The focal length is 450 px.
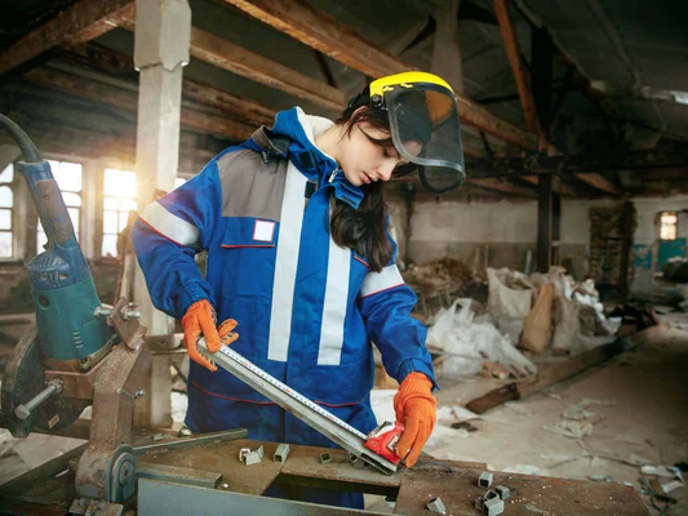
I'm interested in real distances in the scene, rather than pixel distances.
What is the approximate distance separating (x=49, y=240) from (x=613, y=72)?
7.32 m

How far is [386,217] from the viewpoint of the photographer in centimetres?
166

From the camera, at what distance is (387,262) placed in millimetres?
1611

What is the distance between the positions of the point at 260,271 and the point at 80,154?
252 inches

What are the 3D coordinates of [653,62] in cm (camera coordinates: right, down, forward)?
(363, -229, 527)

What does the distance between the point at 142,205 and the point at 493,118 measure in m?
4.04

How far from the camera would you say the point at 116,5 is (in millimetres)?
2454

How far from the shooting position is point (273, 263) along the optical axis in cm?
146

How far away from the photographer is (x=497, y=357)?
5.28 m

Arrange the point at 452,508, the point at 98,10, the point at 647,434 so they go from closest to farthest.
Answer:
the point at 452,508 → the point at 98,10 → the point at 647,434

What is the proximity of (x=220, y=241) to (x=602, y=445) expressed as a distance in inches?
136

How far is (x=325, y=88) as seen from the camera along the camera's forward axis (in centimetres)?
443

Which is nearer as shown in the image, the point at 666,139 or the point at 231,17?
the point at 231,17

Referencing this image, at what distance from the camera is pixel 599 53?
574 cm

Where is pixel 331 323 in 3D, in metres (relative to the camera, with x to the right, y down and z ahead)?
(-0.04, 0.22, 1.50)

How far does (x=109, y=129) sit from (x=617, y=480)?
7342mm

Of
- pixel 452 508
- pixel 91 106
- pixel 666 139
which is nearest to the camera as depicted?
pixel 452 508

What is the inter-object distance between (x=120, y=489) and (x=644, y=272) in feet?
46.6

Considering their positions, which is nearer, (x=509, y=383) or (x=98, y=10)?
(x=98, y=10)

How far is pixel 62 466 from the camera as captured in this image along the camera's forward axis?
1485 mm

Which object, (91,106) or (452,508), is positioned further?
(91,106)

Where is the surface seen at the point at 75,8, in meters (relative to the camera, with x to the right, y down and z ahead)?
(-1.65, -1.53, 2.75)

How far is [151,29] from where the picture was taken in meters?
2.34
